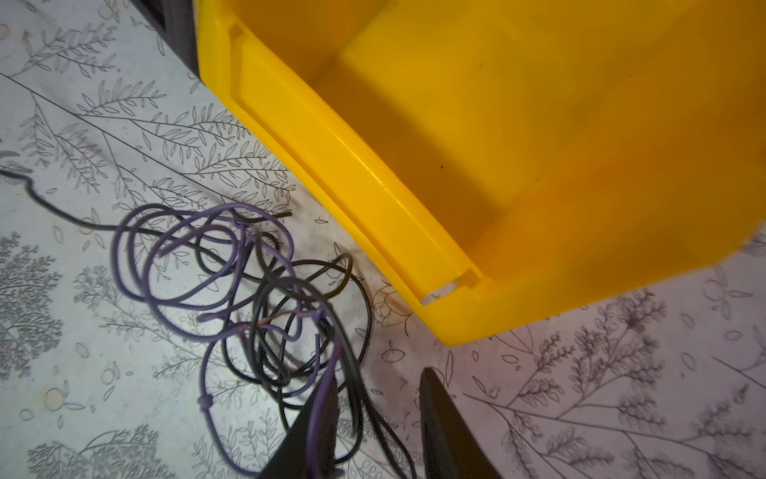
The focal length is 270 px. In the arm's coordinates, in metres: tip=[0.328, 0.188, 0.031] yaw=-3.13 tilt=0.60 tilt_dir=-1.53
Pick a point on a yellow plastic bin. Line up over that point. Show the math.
Yellow plastic bin: pixel (530, 148)
Going straight down, the gripper lands at: (380, 369)
Gap right in the image ≈ 0.065 m
Gap up in the image ≈ 0.088 m
Image right, in the arm's axes = (cos(yaw), sin(yaw)) = (cos(-3.13), sin(-3.13)) = (-1.000, -0.012)
Image up, in the arm's axes = (-sin(yaw), cos(yaw)) = (0.012, -1.000)
Move = gap right * image right + gap up * image up = 0.065 * (-1.000, -0.012) + 0.088 * (0.012, -1.000) = (-0.064, -0.089) m
Target = tip + move = (0.328, 0.188) + (-0.064, -0.089) = (0.264, 0.099) m
Distance to move = sqrt((-0.064)^2 + (-0.089)^2) = 0.110 m
Lined up before the move (within 0.02 m)? 0.110 >= 0.02, so no
